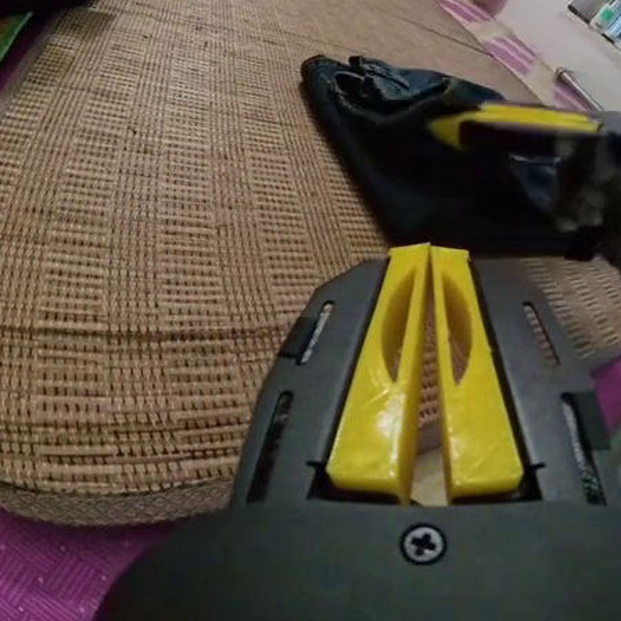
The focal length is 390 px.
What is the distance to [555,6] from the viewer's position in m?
1.303

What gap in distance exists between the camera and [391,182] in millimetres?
351

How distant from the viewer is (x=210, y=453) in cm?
22.5

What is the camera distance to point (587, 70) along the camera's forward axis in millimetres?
1257

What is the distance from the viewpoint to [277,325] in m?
0.280

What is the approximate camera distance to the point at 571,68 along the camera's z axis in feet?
4.351

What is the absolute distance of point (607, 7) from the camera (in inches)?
43.32

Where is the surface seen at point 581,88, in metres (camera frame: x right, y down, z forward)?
(1.218, -1.040, 1.303)

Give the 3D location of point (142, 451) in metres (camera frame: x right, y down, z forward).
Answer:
(-0.098, 0.079, 0.213)

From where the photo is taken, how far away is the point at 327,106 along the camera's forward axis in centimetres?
39.3

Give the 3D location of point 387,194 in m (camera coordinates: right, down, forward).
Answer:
(0.068, -0.107, 0.347)

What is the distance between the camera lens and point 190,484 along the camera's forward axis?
214mm
